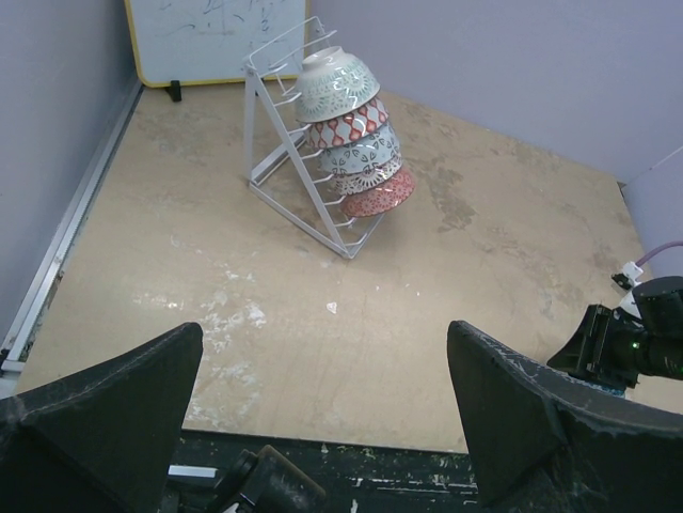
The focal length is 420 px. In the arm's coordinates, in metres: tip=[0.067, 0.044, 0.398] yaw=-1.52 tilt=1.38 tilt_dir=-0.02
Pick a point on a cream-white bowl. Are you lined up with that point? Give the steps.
Cream-white bowl: at (335, 82)
Going straight down, the gripper lands at: (215, 449)
Offset right in the picture ≈ 0.058 m
Offset up in the picture ≈ 0.381 m
Picture right, in the arm's axes = (cos(yaw), sin(yaw)) = (cos(-1.52), sin(-1.52)) = (0.051, -0.999)
Picture up, in the arm's axes = (-sin(yaw), cos(yaw)) = (0.999, 0.051)
Move = offset right × picture right + offset up × picture up = 0.058 × (0.051, -0.999) + 0.381 × (0.999, 0.051) = (0.384, -0.039) m
Target = tip + move = (0.067, 0.044) + (0.384, -0.039) = (0.451, 0.005) m
Distance to move = √(0.384² + (-0.039)²) = 0.386 m
Lined up (within 0.02 m)? 0.386 ≥ 0.02, so no
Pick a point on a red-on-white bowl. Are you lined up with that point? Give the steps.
Red-on-white bowl: at (382, 198)
Going straight down, the gripper lands at: (215, 449)
Offset right in the picture ≈ 0.163 m
Offset up in the picture ≈ 0.310 m
Picture right, in the arm's axes = (cos(yaw), sin(yaw)) = (cos(-1.52), sin(-1.52)) = (0.051, -0.999)
Picture up, in the arm's axes = (-sin(yaw), cos(yaw)) = (0.999, 0.051)
Move = offset right × picture right + offset up × picture up = 0.163 × (0.051, -0.999) + 0.310 × (0.999, 0.051) = (0.318, -0.147) m
Target = tip + move = (0.067, 0.044) + (0.318, -0.147) = (0.385, -0.103) m
Distance to move = √(0.318² + (-0.147)²) = 0.350 m
Lined up (within 0.02 m)? 0.350 ≥ 0.02, so no
